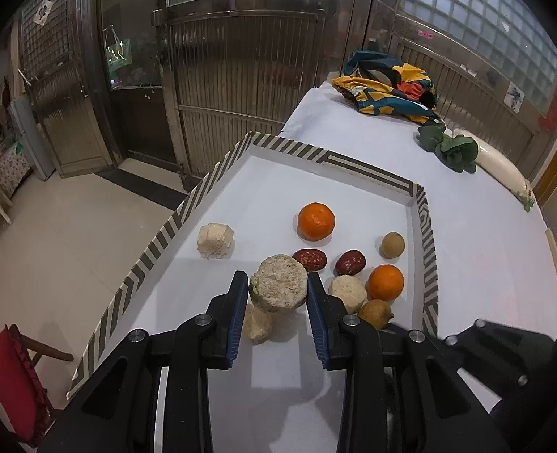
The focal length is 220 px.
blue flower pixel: Not in the image
